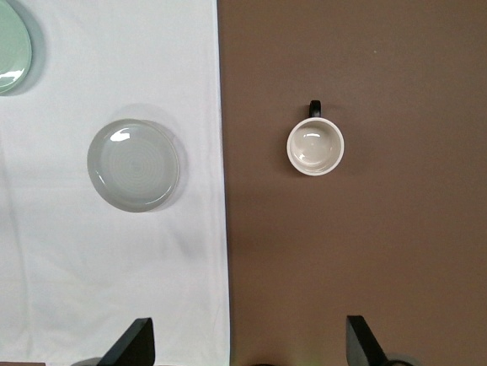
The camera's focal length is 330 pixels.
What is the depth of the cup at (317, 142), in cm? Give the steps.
Physical size ≈ 10.3 cm
Edge pixels: (299, 170), (331, 122)
Apparent size = √((331 − 299)² + (170 − 122)²) = 58 px
Depth = focal length × physical size / apparent size = 330 × 10.3 / 58 = 58.6 cm
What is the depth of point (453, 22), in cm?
56.8
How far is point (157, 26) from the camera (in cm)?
59.8
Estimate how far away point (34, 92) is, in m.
0.64
